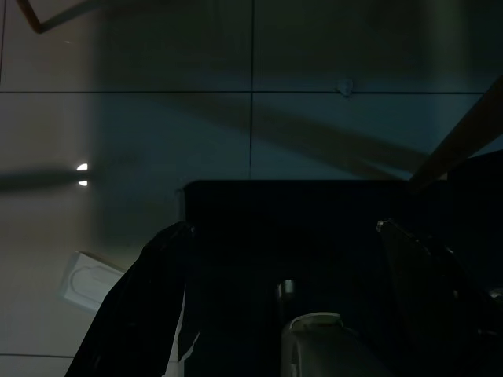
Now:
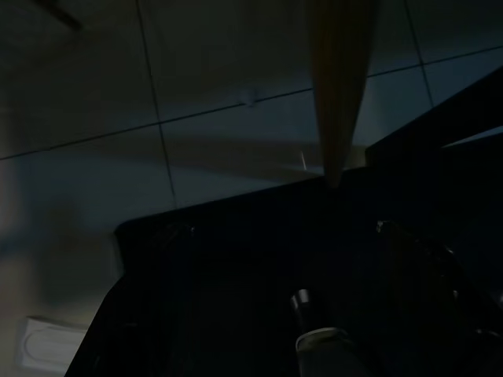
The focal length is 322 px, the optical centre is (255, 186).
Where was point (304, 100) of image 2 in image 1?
[400, 103]
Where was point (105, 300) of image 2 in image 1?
on the gripper
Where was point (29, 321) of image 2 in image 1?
[80, 256]
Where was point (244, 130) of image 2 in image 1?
[335, 119]
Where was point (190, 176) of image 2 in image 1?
[271, 151]
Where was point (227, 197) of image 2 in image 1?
[303, 180]
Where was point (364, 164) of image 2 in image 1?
[446, 178]
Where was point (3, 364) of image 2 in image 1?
[48, 291]
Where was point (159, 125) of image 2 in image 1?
[251, 94]
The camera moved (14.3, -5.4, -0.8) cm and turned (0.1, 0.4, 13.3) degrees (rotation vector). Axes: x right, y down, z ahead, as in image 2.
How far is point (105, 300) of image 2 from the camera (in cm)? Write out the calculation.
In image 1: it moves with the camera, so can't triangulate
Estimated depth ≈ 7.4 cm
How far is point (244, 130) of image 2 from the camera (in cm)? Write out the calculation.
In image 1: (335, 119)
Lens distortion: small
Without the rotation = (335, 119) rotated by (-0.1, -0.4, -13.3) degrees = (315, 103)
Shift in x = 315 - 244 = 71 px
Pixels from centre = 315 - 255 = 60 px
Depth = (focal length × move right - pixels from centre × move ahead) / shift = (322 × 14.3 - 60 × (-0.8)) / 71 = (4604.6 - (-48)) / 71 = 4652.6 / 71 = 65.5 cm
